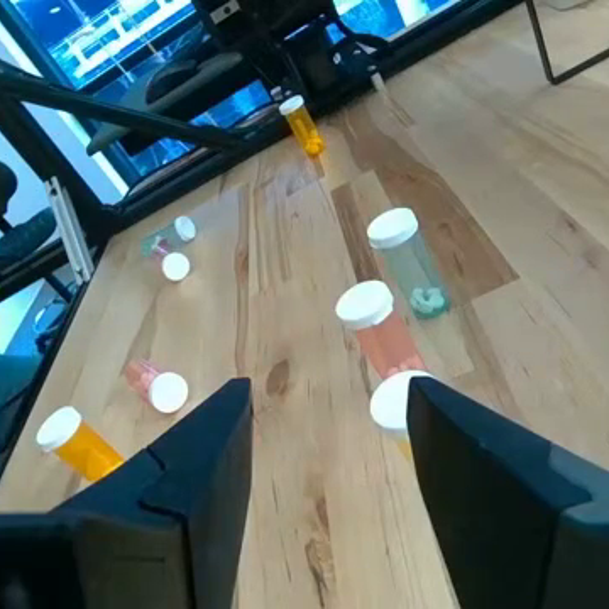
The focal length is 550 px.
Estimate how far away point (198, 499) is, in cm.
6.3
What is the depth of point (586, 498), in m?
0.061
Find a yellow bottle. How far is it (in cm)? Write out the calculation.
Pixel: (293, 109)
Opposite edges: (289, 99), (317, 155)
Size in the image = √((317 - 289)² + (155 - 99)²) = 63 px
Actual size ≈ 6.5 cm
Depth = focal length × actual size / size in the image = 550 × 6.5 / 63 = 56.7 cm
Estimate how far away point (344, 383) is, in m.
0.309
